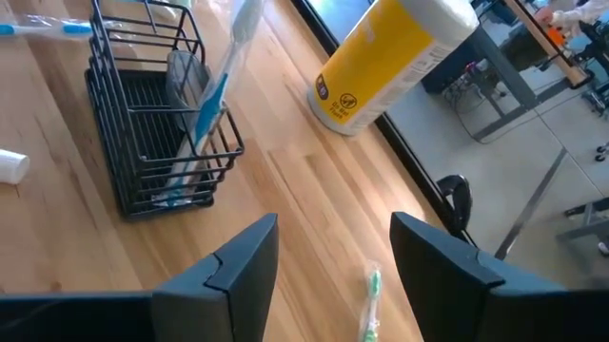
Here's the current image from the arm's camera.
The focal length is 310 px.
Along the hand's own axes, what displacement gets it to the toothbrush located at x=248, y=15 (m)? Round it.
Left: 0.05 m, up: 0.08 m, forward: 0.11 m

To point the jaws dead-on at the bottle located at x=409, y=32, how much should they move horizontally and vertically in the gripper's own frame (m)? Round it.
Right: 0.09 m, up: 0.08 m

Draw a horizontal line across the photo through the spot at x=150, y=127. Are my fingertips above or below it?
Below

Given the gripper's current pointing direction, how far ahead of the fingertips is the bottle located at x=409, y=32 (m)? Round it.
0.26 m

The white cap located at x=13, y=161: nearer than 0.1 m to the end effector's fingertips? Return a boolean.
False

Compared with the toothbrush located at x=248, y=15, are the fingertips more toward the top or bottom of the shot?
Bottom

